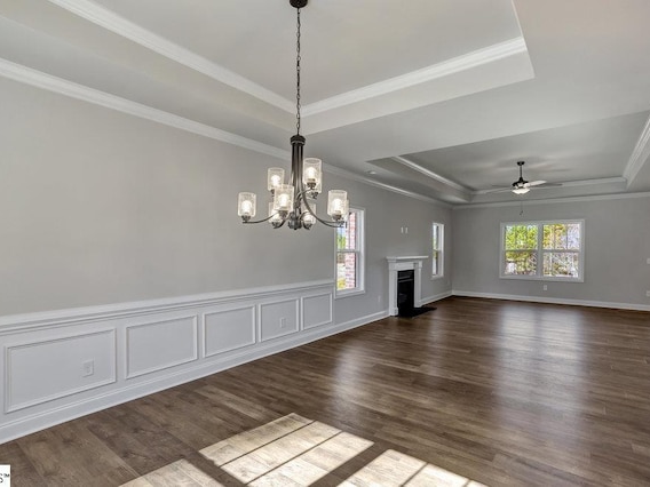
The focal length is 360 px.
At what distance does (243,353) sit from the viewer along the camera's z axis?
421 centimetres

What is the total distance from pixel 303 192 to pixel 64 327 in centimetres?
218

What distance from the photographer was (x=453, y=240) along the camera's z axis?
34.7 feet

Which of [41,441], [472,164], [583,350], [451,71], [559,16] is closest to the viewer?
[559,16]

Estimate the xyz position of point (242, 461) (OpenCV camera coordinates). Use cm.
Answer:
(-55, 143, 231)

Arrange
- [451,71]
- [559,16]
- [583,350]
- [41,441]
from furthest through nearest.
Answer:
[583,350] > [451,71] > [41,441] > [559,16]

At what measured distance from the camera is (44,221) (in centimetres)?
263

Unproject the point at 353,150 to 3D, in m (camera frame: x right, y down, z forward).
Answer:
(0.35, -1.19, 4.57)

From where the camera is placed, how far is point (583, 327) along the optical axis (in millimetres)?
6410

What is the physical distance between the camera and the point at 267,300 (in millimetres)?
4544

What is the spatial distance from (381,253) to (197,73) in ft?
15.8

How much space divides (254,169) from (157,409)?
2.75m

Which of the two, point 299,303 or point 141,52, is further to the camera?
point 299,303

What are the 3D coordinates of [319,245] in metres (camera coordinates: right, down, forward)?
(-0.09, 0.03, 5.45)

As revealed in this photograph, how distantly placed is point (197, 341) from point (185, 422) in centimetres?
105

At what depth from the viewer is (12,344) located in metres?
2.48

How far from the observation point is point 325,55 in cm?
288

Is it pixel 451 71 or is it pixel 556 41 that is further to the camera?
pixel 451 71

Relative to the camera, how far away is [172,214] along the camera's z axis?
11.4ft

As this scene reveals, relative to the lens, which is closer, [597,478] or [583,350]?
[597,478]

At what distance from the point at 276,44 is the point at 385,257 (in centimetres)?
497

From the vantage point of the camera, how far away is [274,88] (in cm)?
345

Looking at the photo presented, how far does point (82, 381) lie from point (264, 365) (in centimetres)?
187
